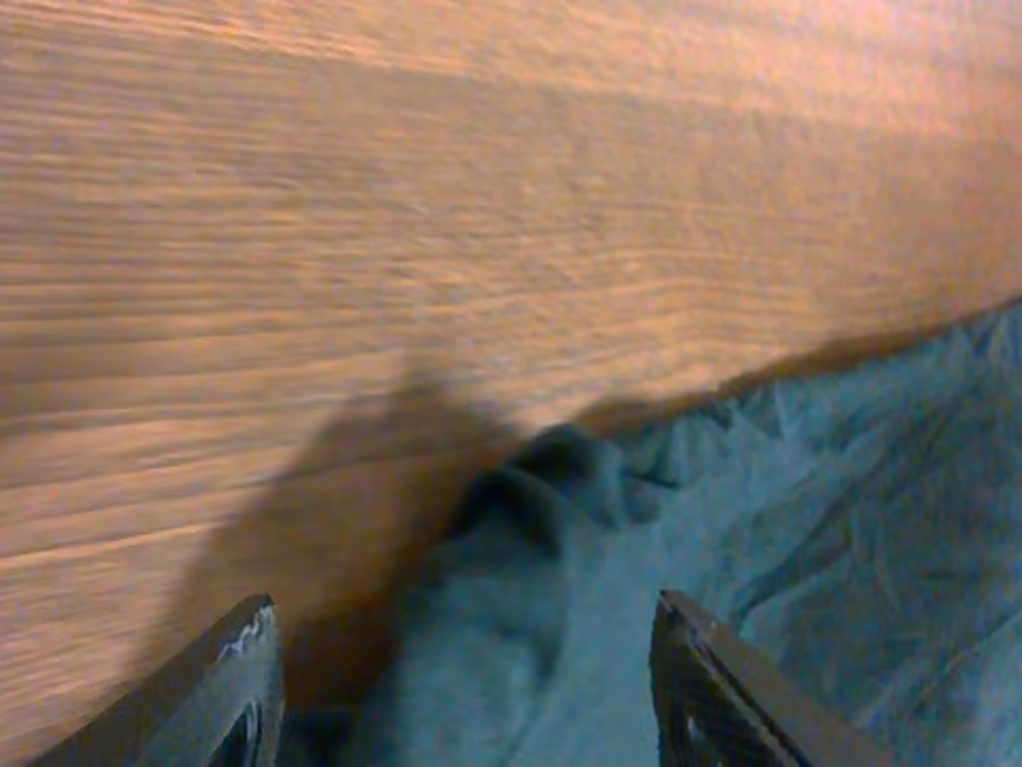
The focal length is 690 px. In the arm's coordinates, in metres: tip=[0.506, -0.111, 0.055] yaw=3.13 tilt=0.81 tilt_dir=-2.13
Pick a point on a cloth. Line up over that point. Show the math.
Cloth: pixel (891, 510)
Going straight down, the gripper lands at: (324, 592)
Error right in the picture ≈ 0.218 m
Error up in the picture ≈ 0.024 m
Picture right, in the arm's axes = (cos(yaw), sin(yaw)) = (cos(3.13), sin(3.13)) = (-1.000, 0.012)
Picture up, in the arm's axes = (-sin(yaw), cos(yaw)) = (-0.012, -1.000)
Move = error right × picture right + error up × picture up = 0.218 × (-1.000, 0.012) + 0.024 × (-0.012, -1.000) = (-0.218, -0.021) m
New position = tip + move = (0.506, -0.111) + (-0.218, -0.021) = (0.288, -0.132) m
Length of the move = √((-0.218)² + (-0.021)²) = 0.219 m
Lined up before moving (within 0.02 m)? 0.219 ≥ 0.02, so no
